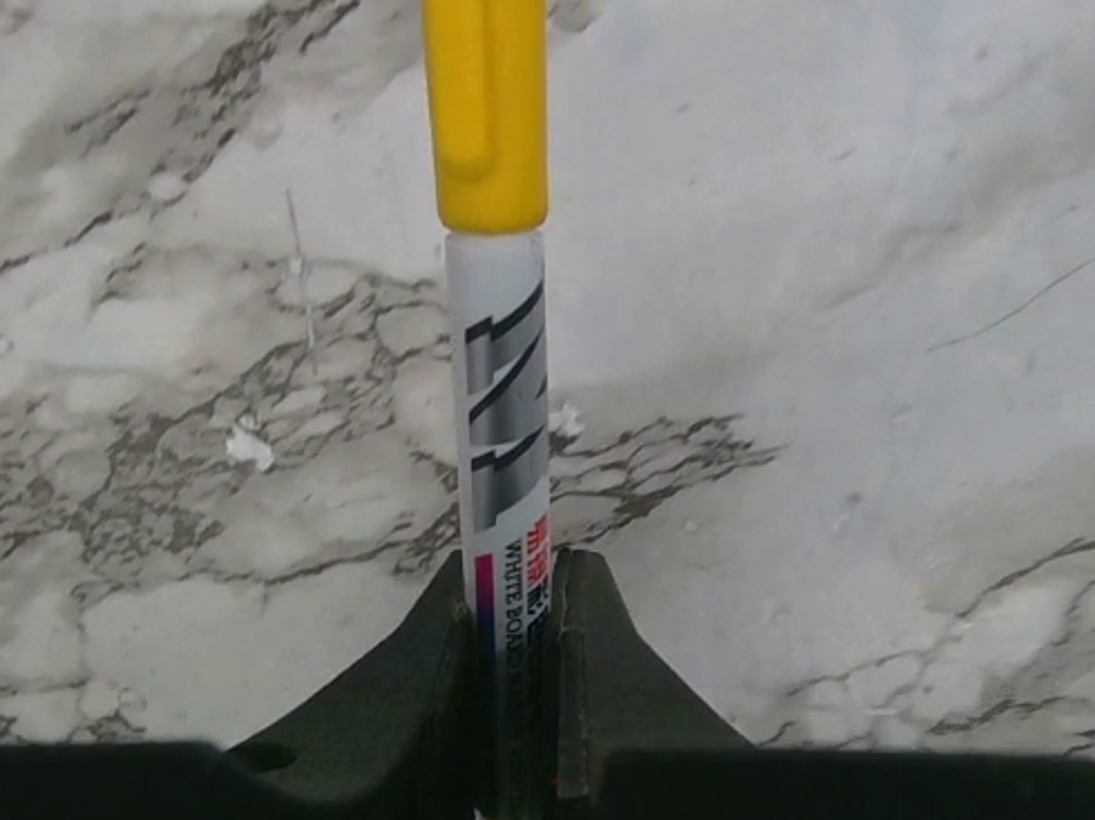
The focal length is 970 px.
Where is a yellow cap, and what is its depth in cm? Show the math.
Location: (481, 54)
Edges: (426, 69), (543, 68)
Span in the image = √((543 - 426)² + (69 - 68)²) = 117 px
Real span ≈ 1.0 cm
Distance from the camera = focal length · real span / span in the image = 970 · 1.0 / 117 = 8.3 cm
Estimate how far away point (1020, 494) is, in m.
0.174
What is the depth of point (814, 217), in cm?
17.0
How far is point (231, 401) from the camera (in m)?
0.169
